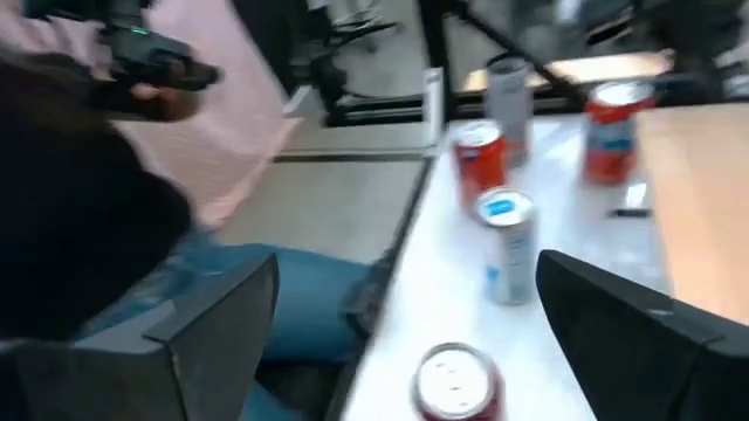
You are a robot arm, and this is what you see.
gripper to the red can at 459,387 move?? left right up down fwd back
Report lengths in inches. Number only. Positive means right and down and forward.
[2.0, 6.1, 4.3]
Tell me the along-axis distance from the gripper's tips to the slim can at 506,209. Report lengths in inches. Number only.
9.0
Is the gripper's aim off the slim can at 506,209 by no more than 2 inches? Answer yes or no.
no
